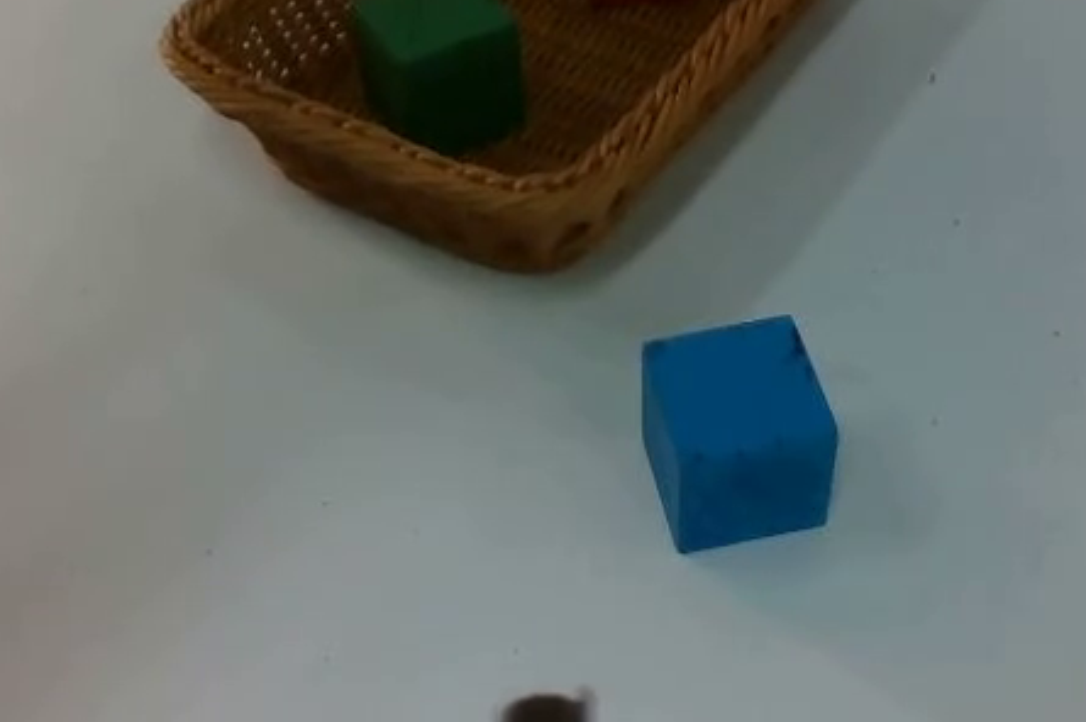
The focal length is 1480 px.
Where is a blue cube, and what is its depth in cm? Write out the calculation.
Pixel: (735, 413)
Edge pixels: (719, 327), (761, 535)
Apparent size = √((761 - 719)² + (535 - 327)²) = 212 px
Real size ≈ 6.7 cm
Depth = focal length · real size / apparent size = 1480 · 6.7 / 212 = 46.8 cm
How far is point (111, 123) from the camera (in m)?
0.625
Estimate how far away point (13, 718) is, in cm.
44.3
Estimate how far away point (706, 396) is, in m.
0.447
